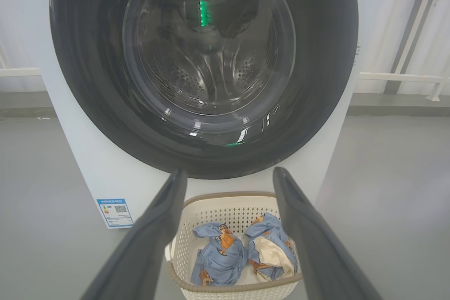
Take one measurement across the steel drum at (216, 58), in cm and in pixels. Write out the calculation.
Physical size ~ 29.8 cm
Endpoints: (126, 58), (293, 58)
Apparent size = 293 - 126 = 167 px
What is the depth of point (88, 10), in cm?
30.6
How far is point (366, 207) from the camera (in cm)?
72.7
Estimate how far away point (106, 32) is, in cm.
33.3
